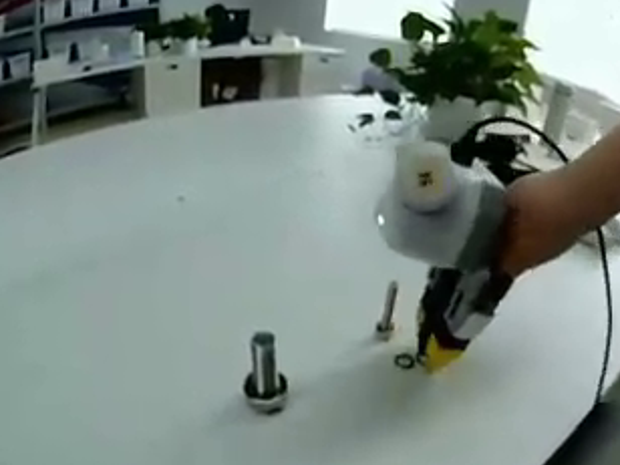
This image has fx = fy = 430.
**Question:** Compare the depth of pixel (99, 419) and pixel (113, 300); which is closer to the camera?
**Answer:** pixel (99, 419)

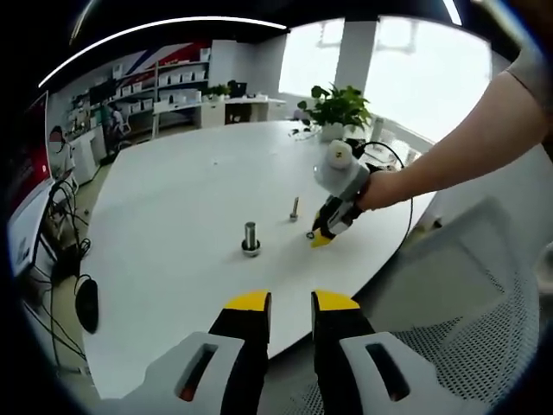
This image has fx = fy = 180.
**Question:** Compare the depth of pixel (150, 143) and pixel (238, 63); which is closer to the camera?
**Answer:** pixel (150, 143)

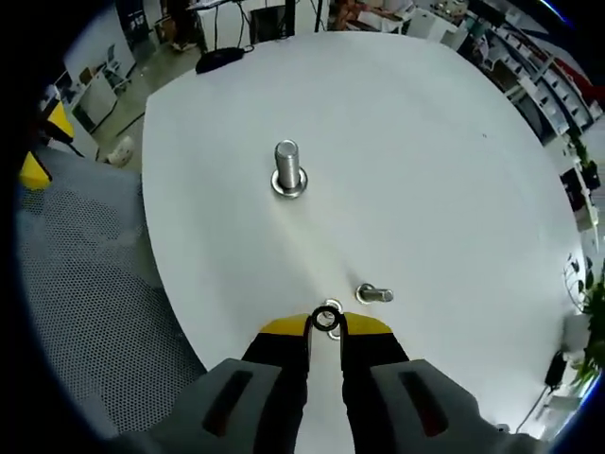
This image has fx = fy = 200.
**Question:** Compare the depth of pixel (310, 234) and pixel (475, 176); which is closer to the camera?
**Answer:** pixel (310, 234)

